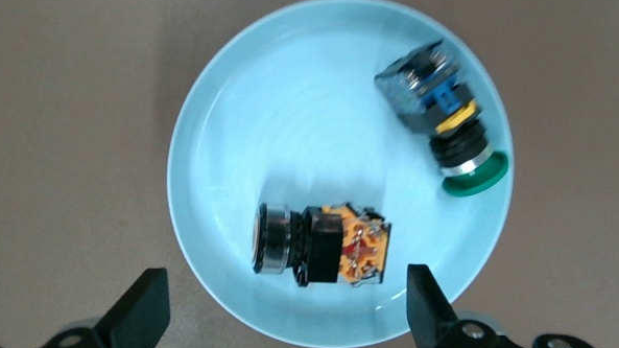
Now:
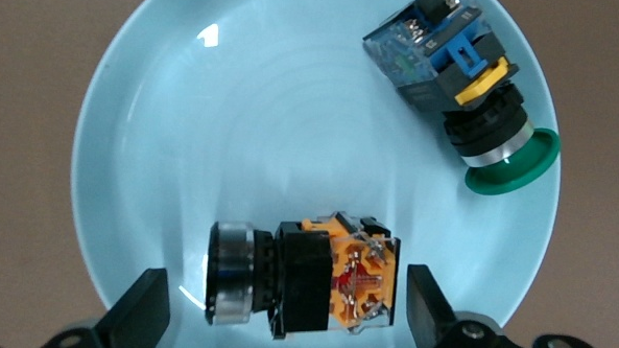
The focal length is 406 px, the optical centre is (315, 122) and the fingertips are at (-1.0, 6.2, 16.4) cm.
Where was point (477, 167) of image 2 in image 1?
[451, 176]
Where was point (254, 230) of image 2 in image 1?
[290, 211]
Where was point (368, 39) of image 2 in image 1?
[378, 78]
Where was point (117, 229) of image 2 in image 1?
[192, 204]
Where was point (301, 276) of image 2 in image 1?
[321, 244]
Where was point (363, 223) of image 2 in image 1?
[366, 210]
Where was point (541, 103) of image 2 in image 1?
[499, 132]
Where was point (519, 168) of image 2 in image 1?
[481, 178]
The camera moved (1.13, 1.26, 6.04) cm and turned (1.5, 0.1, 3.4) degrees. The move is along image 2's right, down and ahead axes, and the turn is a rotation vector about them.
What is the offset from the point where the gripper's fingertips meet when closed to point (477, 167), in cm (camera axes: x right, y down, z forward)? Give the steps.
Same point in image 1: (451, 176)
Lens distortion: small
Corrected for the turn = (451, 176) rotated by (-1.5, -0.1, -3.4) degrees = (454, 179)
Parallax in x = 454 − 477 = -23 px
Pixels from centre = 454 − 315 = 139 px
Depth = (focal length × move right − pixels from centre × move ahead) ÷ parallax = (406 × 1.13 − 139 × 6.04) ÷ (-23) = (458.78 − 839.56) ÷ (-23) = -380.78 ÷ (-23) = 16.6 cm
Right of the camera = (x − centre x) × depth ÷ focal length = (477 − 315) × 16.6 ÷ 406 = 6.6 cm
Down from the camera = (y − centre y) × depth ÷ focal length = (167 − 122) × 16.6 ÷ 406 = 1.8 cm
Offset = (right, down, depth) − fingertips = (6.6, 1.8, 16.6) − (-1.0, 6.2, 16.4) = (7.6, -4.4, 0.2) cm
Between the fingers? no
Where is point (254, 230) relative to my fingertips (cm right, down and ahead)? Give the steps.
Same point in image 1: (290, 211)
Lens distortion: small
Corrected for the turn = (290, 211) rotated by (-1.5, -0.1, -3.4) degrees = (295, 224)
Parallax in x = 295 − 254 = 41 px
Pixels from centre = 295 − 315 = -20 px
Depth = (focal length × move right − pixels from centre × move ahead) ÷ parallax = (406 × 1.13 − (-20) × 6.04) ÷ 41 = (458.78 − (-120.8)) ÷ 41 = 579.58 ÷ 41 = 14.1 cm
Right of the camera = (x − centre x) × depth ÷ focal length = (254 − 315) × 14.1 ÷ 406 = -2.1 cm
Down from the camera = (y − centre y) × depth ÷ focal length = (230 − 122) × 14.1 ÷ 406 = 3.8 cm
Offset = (right, down, depth) − fingertips = (-2.1, 3.8, 14.1) − (-1.0, 6.2, 16.4) = (-1.1, -2.4, -2.3) cm
Between the fingers? no
